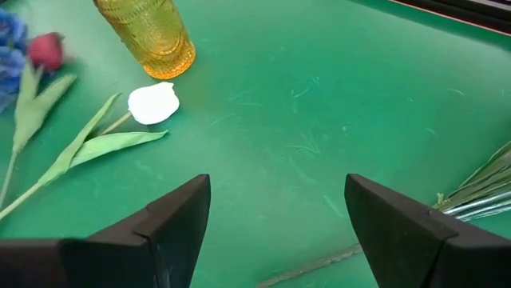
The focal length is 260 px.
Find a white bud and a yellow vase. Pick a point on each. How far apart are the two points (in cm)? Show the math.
White bud: pixel (152, 103), depth ≈ 24.6 cm
Yellow vase: pixel (148, 32), depth ≈ 23.2 cm
Gap in the image plane ≈ 6.2 cm
Depth gap = 24.6 - 23.2 = 1.4 cm
Total distance = √(gap in the image plane² + depth gap²) = √(6.2² + 1.4²) = 6.4 cm
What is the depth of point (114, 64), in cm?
31.6
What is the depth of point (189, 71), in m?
0.286
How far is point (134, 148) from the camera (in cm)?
25.3
